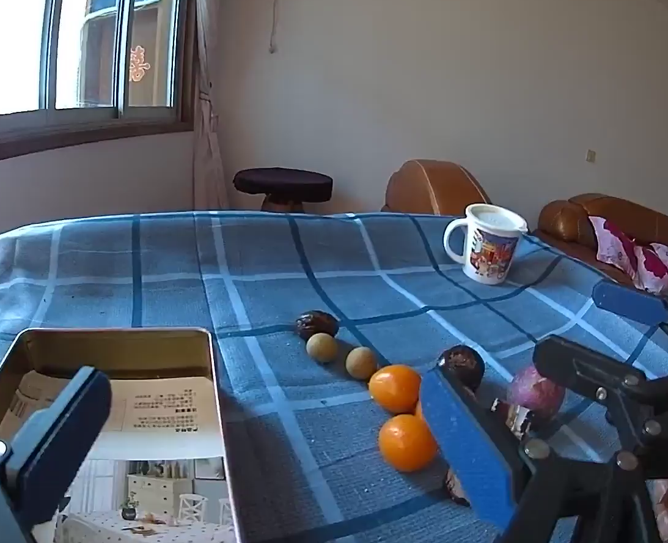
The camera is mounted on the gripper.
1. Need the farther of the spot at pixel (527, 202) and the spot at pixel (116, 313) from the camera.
Out of the spot at pixel (527, 202) and the spot at pixel (116, 313), the one further from the camera is the spot at pixel (527, 202).
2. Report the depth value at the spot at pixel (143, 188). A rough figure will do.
The camera sees the spot at pixel (143, 188) at a depth of 1.8 m.
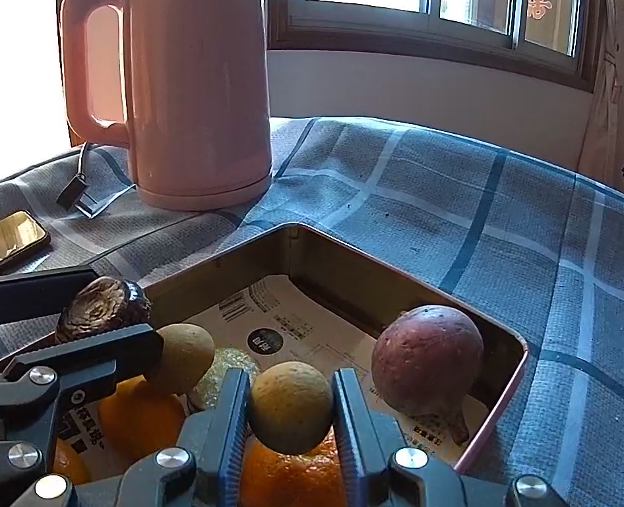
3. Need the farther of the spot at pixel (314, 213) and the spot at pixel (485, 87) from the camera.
Out of the spot at pixel (314, 213) and the spot at pixel (485, 87), the one further from the camera is the spot at pixel (485, 87).
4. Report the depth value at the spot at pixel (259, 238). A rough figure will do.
The camera sees the spot at pixel (259, 238) at a depth of 0.2 m.
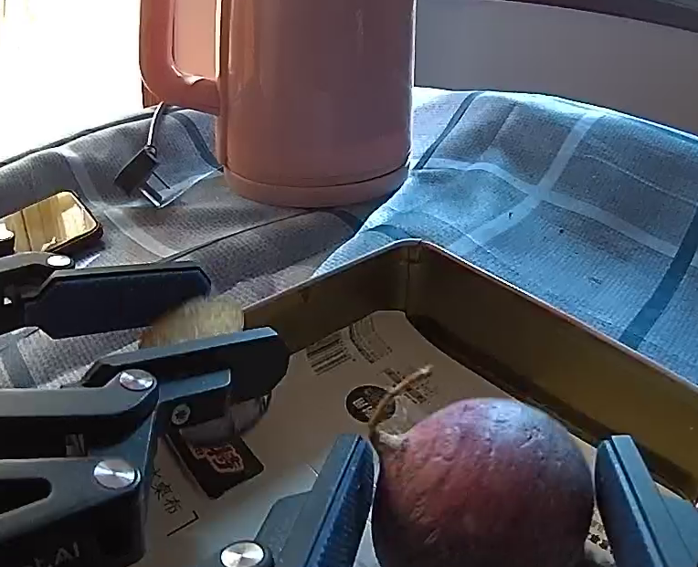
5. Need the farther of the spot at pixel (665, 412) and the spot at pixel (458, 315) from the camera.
Out of the spot at pixel (665, 412) and the spot at pixel (458, 315), the one further from the camera is the spot at pixel (458, 315).
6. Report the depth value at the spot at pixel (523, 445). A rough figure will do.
The camera sees the spot at pixel (523, 445) at a depth of 0.1 m.
